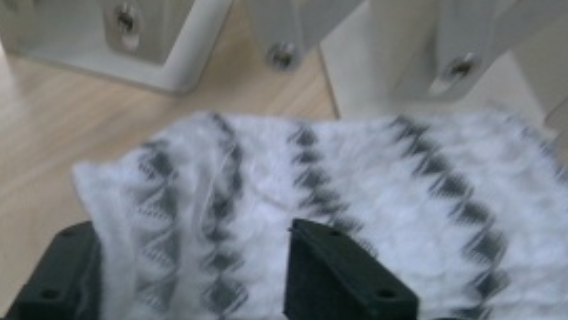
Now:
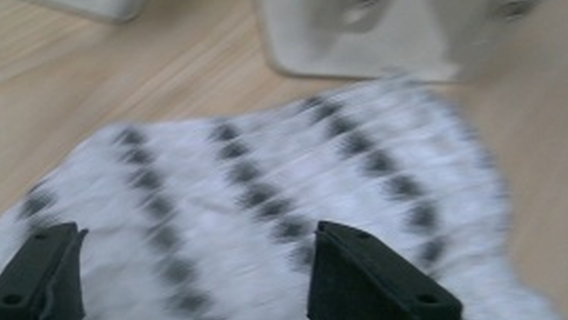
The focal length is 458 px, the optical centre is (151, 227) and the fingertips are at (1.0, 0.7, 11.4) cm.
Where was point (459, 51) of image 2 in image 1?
[559, 118]
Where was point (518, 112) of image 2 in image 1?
out of view
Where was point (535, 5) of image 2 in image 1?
out of view
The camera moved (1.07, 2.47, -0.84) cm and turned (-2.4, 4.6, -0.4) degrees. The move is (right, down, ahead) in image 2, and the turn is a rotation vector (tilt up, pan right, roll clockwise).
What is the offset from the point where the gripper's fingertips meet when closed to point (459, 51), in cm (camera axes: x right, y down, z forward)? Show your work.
Match in image 1: (559, 118)
Lens distortion: small
Corrected for the turn = (559, 118) rotated by (2.4, -4.6, 0.4) degrees = (502, 108)
Shift in y = 108 - 51 = 57 px
Pixels from centre = 108 - 227 = -119 px
Depth = (focal length * move down - pixels from centre * move ahead) / shift = (458 * 2.47 - (-119) * (-0.84)) / 57 = (1131.26 - 99.96) / 57 = 1031.3 / 57 = 18.1 cm
Right of the camera = (x - centre x) * depth / focal length = (459 - 151) * 18.1 / 458 = 12.2 cm
Down from the camera = (y - centre y) * depth / focal length = (51 - 227) * 18.1 / 458 = -7.0 cm
From the fingertips = (right, down, depth) - fingertips = (12.2, -7.0, 18.1) - (1.0, 0.7, 11.4) = (11.2, -7.7, 6.7) cm
Is that point where the fingertips would close? no
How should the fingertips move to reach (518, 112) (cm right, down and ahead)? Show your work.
Match in image 1: out of view, so can't triangulate
Depth by eye ≈ 19.5 cm
Right of the camera ≈ 15.8 cm
Down from the camera ≈ -5.0 cm
From the fingertips = (right, down, depth) - fingertips = (15.8, -5.0, 19.5) - (1.0, 0.7, 11.4) = (14.8, -5.7, 8.1) cm
Is that point where the fingertips would close? no
